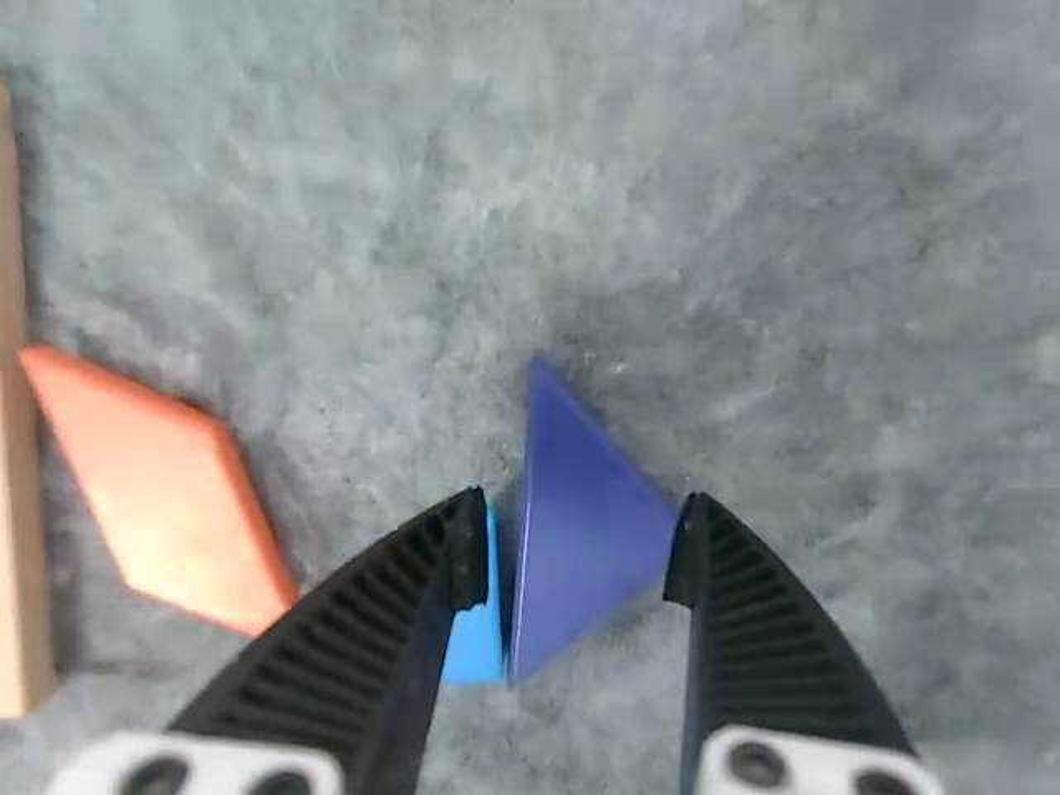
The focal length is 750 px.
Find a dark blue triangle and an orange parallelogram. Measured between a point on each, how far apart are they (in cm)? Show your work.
Dark blue triangle: pixel (598, 522), depth ~ 14.3 cm
Orange parallelogram: pixel (156, 464), depth ~ 13.7 cm
Difference across the image ~ 8.2 cm
Depth difference = 14.3 - 13.7 = 0.6 cm
Distance = sqrt(difference across the image**2 + depth difference**2) = sqrt(8.2**2 + 0.6**2) = 8.2 cm
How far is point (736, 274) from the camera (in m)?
0.145
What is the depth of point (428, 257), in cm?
14.3
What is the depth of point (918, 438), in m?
0.150
